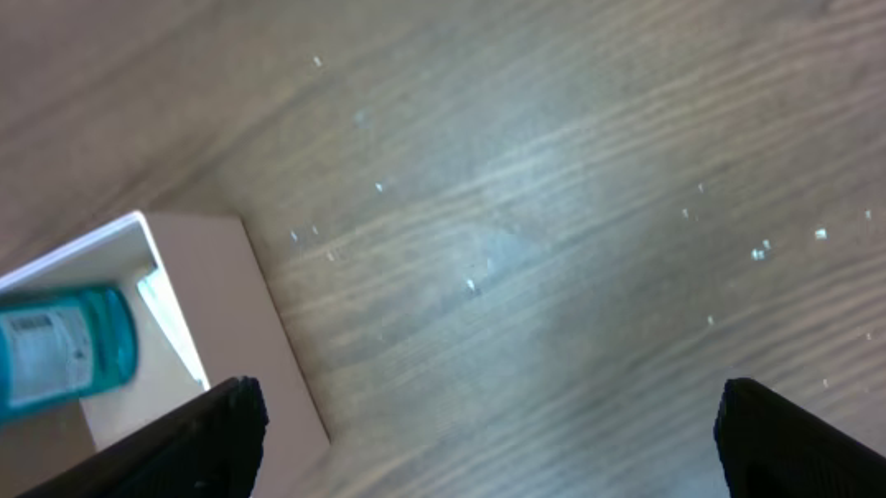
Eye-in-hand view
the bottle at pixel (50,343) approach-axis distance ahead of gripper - 20.7 centimeters
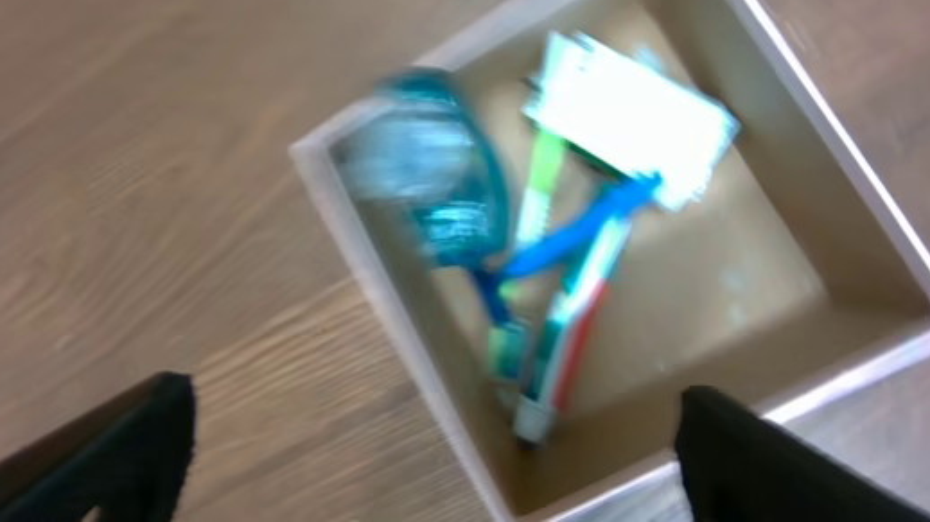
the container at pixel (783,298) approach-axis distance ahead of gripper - 18.2 centimeters
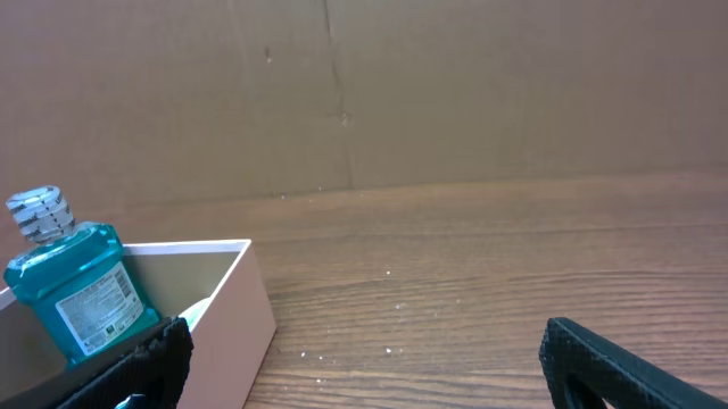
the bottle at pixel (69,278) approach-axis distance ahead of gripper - 15.7 centimeters
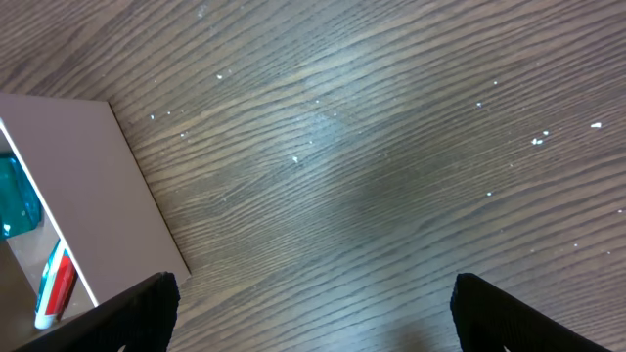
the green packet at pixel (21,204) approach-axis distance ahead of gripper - 19.2 centimeters
